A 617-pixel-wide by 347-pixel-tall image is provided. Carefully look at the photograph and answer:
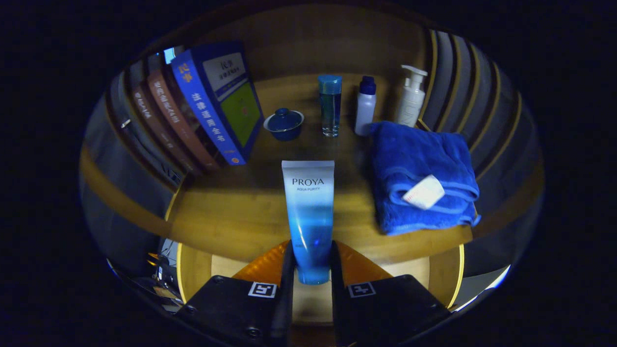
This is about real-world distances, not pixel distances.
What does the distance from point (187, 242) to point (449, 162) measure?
43.4cm

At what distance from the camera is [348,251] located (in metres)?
0.111

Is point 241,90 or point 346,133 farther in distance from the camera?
point 346,133

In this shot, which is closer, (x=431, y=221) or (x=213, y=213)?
(x=431, y=221)

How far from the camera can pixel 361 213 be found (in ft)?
0.687

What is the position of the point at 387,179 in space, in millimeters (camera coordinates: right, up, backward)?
(92, -7, -171)

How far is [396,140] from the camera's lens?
0.192 m

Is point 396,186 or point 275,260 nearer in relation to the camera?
point 275,260

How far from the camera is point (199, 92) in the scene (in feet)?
0.434

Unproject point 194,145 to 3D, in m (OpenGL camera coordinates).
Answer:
(-0.185, 0.055, -0.209)

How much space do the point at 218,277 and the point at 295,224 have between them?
68 mm

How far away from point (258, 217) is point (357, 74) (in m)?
0.334

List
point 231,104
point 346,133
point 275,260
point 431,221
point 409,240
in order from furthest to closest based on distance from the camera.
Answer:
point 346,133 → point 231,104 → point 409,240 → point 431,221 → point 275,260

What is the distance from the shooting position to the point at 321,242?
0.111m

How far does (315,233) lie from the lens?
0.109 metres

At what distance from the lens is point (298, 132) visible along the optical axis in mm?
303

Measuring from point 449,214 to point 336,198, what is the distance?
6.64 inches

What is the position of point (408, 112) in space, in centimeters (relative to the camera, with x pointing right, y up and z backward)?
(18.9, 13.7, -24.1)

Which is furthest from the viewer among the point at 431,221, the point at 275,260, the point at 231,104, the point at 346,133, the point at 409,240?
the point at 346,133

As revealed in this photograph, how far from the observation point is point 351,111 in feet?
1.044

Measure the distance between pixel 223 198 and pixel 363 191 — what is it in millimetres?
228

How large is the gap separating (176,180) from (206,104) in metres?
0.185

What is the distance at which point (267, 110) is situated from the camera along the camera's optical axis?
32.2 cm
